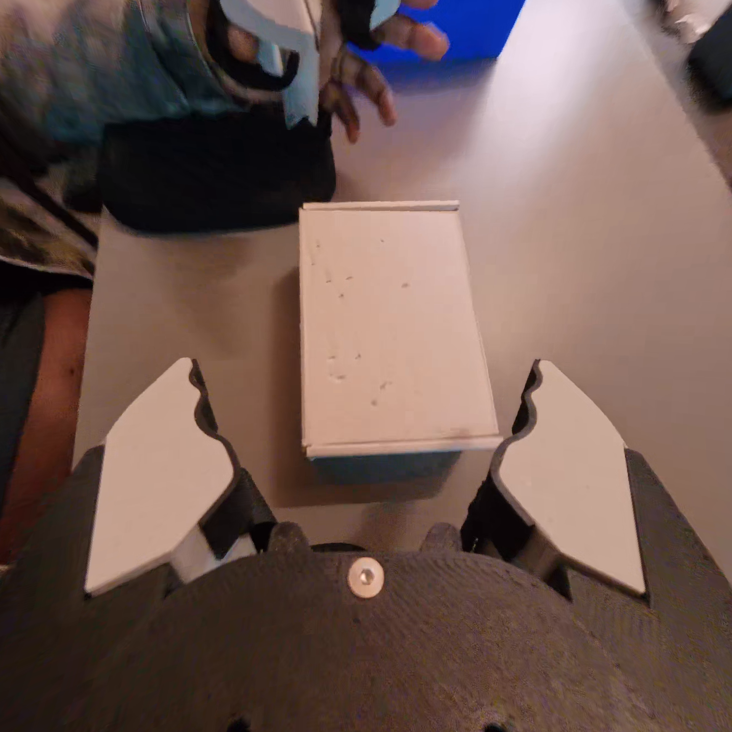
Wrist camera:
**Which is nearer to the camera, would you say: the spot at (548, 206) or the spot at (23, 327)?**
It looks like the spot at (23, 327) is nearer.

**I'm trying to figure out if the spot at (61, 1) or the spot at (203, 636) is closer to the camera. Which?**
Going with the spot at (203, 636).

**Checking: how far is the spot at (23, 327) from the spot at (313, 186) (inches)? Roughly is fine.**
Looks like 9 inches.

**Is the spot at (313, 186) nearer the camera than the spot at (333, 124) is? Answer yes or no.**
Yes

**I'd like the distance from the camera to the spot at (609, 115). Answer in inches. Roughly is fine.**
The spot at (609, 115) sits about 12 inches away.

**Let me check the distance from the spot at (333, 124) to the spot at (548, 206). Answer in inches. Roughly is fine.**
The distance is about 8 inches.

